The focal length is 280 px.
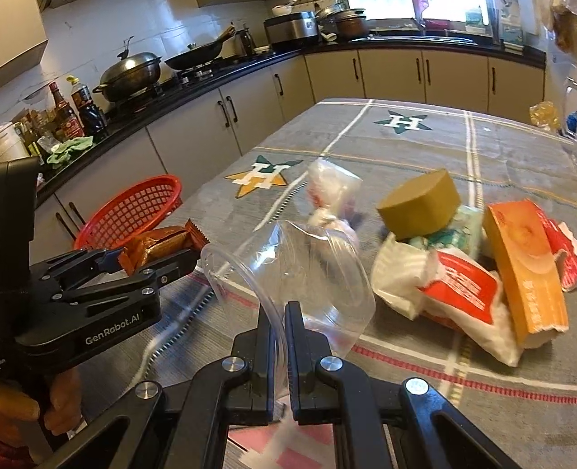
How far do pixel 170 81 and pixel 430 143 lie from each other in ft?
4.779

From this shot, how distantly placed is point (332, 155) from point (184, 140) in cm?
79.8

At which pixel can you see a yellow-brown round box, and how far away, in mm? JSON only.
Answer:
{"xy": [419, 204], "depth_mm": 191}

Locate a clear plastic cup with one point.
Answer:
(302,263)

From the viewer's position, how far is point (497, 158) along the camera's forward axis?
0.301 metres

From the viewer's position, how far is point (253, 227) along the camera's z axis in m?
0.290

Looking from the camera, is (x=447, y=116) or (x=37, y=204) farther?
(x=37, y=204)

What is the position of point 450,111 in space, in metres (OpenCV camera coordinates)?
(0.326, -0.245, 0.446)

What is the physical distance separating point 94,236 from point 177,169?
2.112 ft

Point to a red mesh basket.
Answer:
(134, 213)

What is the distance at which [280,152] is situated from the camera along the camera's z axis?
41.6 centimetres

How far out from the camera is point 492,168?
0.287 m

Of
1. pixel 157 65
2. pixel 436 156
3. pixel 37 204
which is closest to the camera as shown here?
pixel 436 156

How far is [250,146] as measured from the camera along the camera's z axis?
4.273 ft

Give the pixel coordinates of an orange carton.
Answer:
[527, 267]

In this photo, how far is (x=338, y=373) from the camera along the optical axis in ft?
0.229

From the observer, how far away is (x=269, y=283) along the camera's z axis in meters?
0.127

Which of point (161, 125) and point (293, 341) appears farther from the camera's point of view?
point (161, 125)

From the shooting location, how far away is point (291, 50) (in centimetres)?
141.6

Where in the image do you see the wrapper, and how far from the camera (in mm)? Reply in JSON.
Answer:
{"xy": [161, 242], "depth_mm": 187}

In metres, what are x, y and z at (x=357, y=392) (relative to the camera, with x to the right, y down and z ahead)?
(0.018, 0.041, 0.061)

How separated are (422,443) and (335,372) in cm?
3.3
